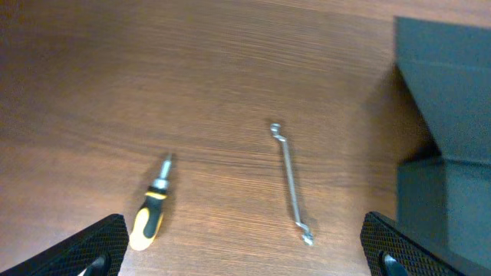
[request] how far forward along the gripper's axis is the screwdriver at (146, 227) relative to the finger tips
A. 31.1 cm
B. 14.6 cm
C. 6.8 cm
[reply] B
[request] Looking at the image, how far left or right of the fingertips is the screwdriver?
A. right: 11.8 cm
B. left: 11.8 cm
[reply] B
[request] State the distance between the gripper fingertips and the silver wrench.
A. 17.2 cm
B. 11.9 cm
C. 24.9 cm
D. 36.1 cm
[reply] C
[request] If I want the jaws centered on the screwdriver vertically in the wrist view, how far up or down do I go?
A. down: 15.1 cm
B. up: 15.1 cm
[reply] A
